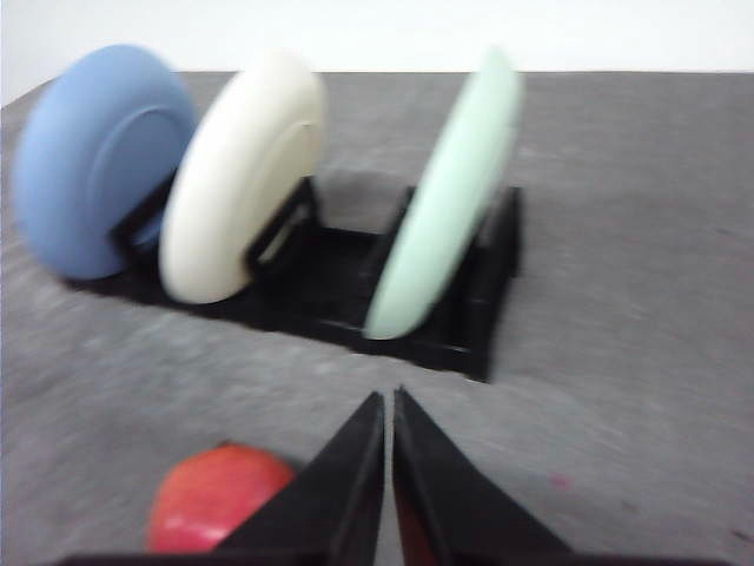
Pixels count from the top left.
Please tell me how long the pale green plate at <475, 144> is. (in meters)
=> 0.163 m.
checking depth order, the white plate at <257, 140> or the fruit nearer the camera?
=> The fruit.
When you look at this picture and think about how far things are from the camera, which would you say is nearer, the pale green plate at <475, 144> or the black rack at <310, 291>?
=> The pale green plate.
